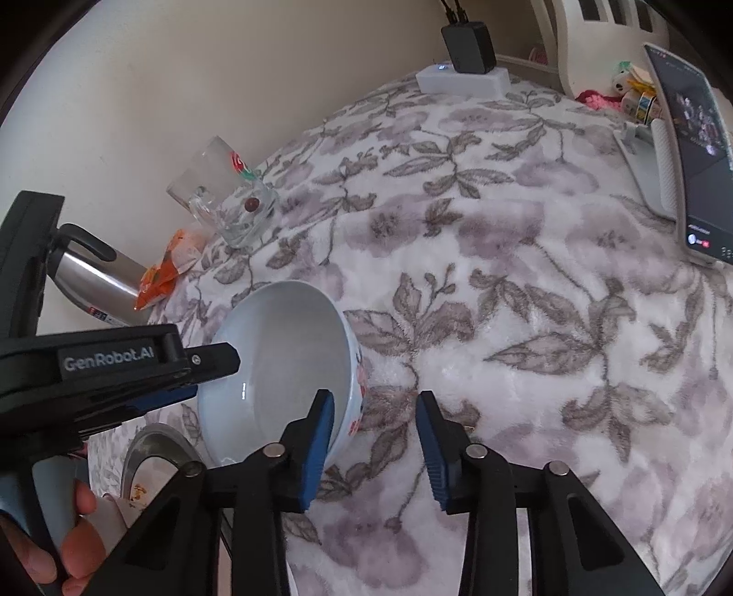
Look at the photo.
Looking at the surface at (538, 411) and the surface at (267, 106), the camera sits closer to the surface at (538, 411).
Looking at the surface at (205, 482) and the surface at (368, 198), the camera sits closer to the surface at (205, 482).
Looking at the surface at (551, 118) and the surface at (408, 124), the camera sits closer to the surface at (551, 118).
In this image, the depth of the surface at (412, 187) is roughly 208 mm.
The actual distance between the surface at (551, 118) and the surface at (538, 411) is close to 267 mm.
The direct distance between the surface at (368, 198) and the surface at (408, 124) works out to 125 mm.
